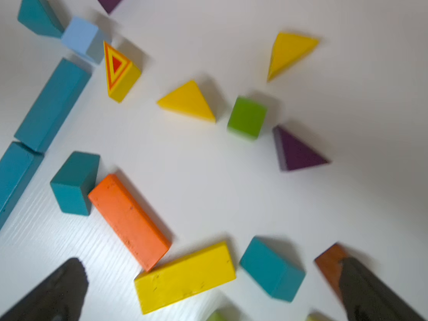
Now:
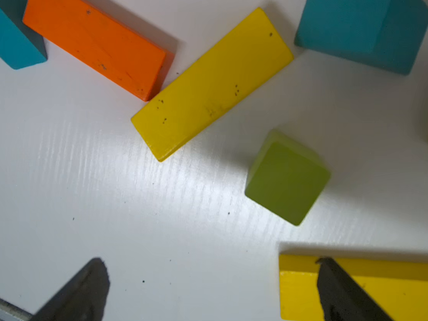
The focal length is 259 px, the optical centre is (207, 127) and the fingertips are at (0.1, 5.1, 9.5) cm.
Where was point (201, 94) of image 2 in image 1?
[182, 280]
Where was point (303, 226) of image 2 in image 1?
out of view
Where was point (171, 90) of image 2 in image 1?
[165, 271]
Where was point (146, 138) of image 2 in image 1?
[140, 296]
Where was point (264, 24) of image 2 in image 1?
[225, 254]
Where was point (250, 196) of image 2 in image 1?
out of view
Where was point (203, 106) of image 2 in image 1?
[180, 287]
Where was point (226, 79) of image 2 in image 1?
[198, 277]
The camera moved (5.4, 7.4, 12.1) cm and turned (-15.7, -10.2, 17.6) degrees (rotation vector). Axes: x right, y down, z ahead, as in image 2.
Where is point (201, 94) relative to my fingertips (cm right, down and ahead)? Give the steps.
In image 1: (182, 280)
Lens distortion: small, but non-square pixels can throw off triangulation
Depth ≈ 14.1 cm
Right of the camera = (x - centre x) · depth / focal length = (201 - 207) · 14.1 / 259 = -0.3 cm
Down from the camera = (y - centre y) · depth / focal length = (94 - 127) · 14.1 / 259 = -1.8 cm
From the fingertips = (right, down, depth) - fingertips = (-0.3, -1.8, 14.1) - (0.1, 5.1, 9.5) = (-0.4, -6.9, 4.6) cm
Between the fingers? no
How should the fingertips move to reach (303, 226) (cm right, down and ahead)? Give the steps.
In image 1: out of view, so can't triangulate
Depth ≈ 15.7 cm
Right of the camera ≈ 5.8 cm
Down from the camera ≈ 5.6 cm
From the fingertips = (right, down, depth) - fingertips = (5.8, 5.6, 15.7) - (0.1, 5.1, 9.5) = (5.7, 0.5, 6.2) cm
Between the fingers? no
